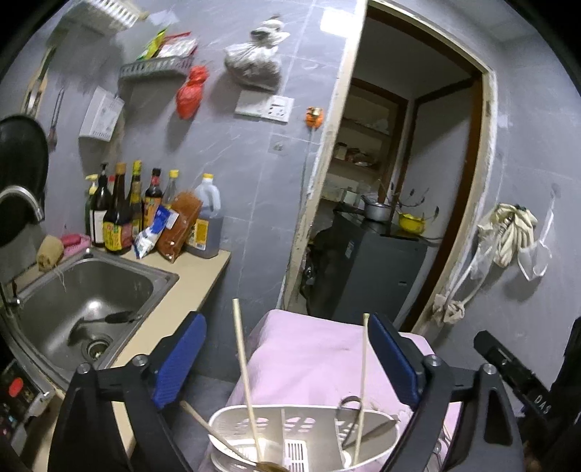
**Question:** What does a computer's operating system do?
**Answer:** It manages the computer's hardware and lets other programs run on it.

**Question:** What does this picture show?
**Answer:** It shows a kitchen with grey walls, a metal sink, a counter with bottles, a white container of utensils on a pink cloth, and an open doorway.

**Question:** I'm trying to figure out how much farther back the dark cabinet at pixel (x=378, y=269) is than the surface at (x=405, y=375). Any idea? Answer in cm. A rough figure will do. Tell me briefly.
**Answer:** Approximately 112 centimetres.

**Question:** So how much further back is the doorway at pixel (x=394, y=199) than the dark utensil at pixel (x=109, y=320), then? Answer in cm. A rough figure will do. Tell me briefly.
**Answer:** 143 centimetres farther.

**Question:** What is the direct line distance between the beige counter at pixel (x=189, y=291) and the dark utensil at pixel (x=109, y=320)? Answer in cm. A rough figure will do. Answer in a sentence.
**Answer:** It comes to 21 centimetres.

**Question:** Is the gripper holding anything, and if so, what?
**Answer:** No, the gripper doesn't appear to be holding anything.

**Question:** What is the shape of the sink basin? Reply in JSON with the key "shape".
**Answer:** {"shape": "rectangular"}

